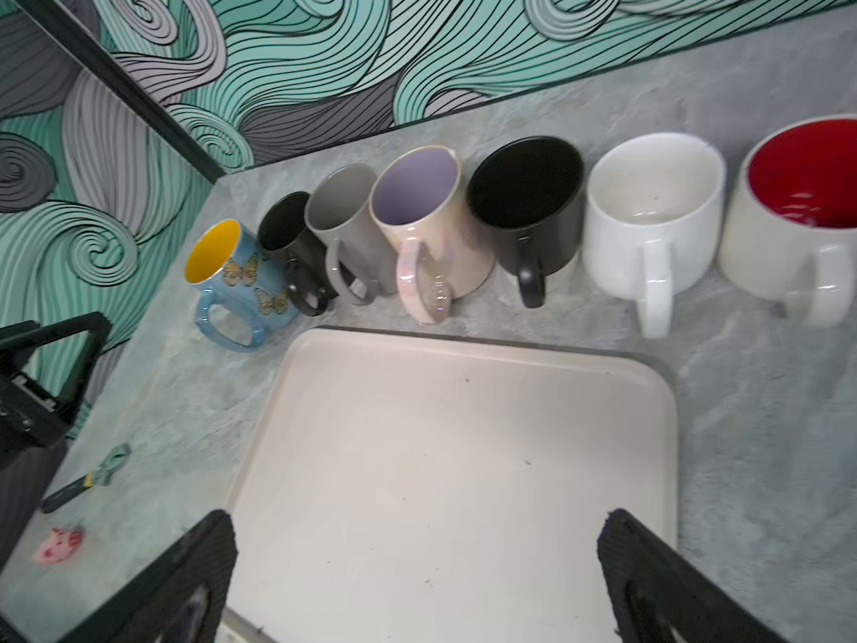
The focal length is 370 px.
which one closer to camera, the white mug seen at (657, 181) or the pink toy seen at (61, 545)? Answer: the white mug
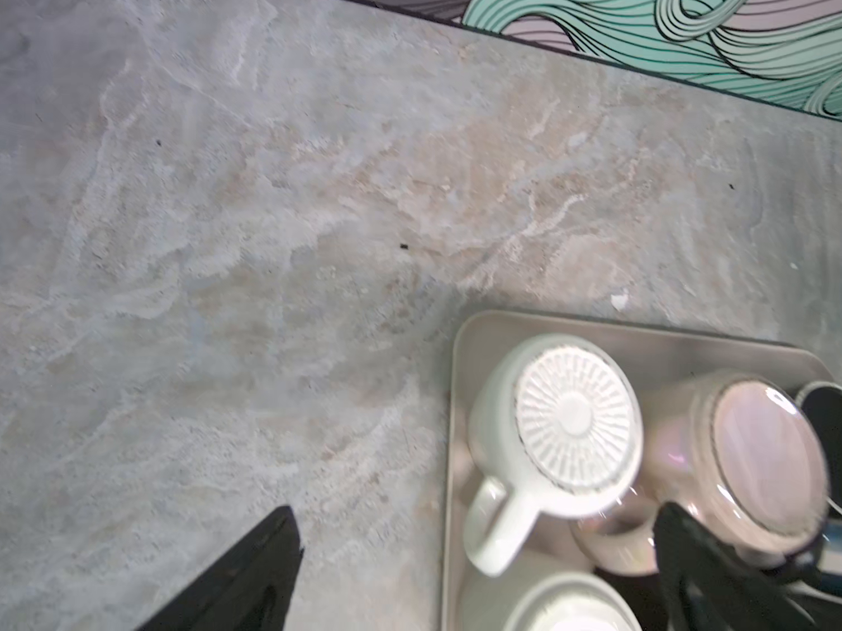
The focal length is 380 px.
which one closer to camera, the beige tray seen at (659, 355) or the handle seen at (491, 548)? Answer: the handle
